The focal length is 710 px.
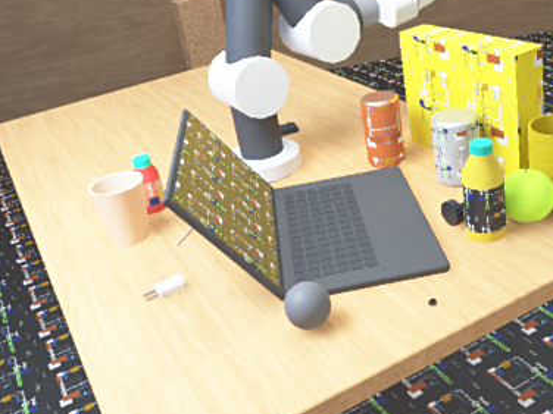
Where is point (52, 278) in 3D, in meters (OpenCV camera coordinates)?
(-0.330, 0.104, 1.093)

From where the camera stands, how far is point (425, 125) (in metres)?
1.239

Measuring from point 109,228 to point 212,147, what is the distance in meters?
0.203

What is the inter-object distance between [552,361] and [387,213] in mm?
927

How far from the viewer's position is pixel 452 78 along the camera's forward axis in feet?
3.697

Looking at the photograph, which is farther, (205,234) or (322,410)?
(205,234)

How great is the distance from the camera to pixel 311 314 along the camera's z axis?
0.828 metres

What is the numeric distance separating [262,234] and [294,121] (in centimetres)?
55.0

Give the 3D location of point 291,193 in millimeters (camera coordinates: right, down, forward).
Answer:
(26, -23, 1168)

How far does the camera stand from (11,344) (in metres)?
2.261

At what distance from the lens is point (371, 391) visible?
77.8 cm

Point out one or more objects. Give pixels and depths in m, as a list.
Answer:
- cup (122, 207): 1.097 m
- bottle (484, 194): 0.916 m
- plug (166, 288): 0.977 m

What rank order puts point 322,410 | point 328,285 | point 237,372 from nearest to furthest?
point 322,410 → point 237,372 → point 328,285

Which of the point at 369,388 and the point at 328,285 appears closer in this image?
the point at 369,388

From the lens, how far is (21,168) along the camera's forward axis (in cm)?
153.8

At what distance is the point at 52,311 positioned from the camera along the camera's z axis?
2.380m

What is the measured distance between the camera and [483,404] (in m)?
1.651

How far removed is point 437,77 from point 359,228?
1.045 feet
